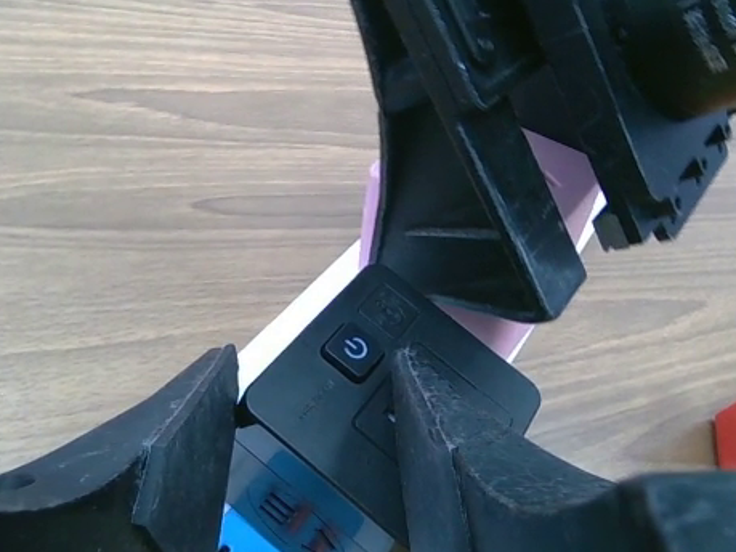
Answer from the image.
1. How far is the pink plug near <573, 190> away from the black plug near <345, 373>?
0.074 m
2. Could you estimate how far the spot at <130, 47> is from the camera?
0.333 m
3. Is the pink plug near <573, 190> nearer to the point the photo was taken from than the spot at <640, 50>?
Nope
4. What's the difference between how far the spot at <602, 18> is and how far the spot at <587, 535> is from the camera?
0.082 m
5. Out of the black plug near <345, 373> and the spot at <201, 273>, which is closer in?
The black plug near <345, 373>
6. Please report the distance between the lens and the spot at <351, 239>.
0.297 m
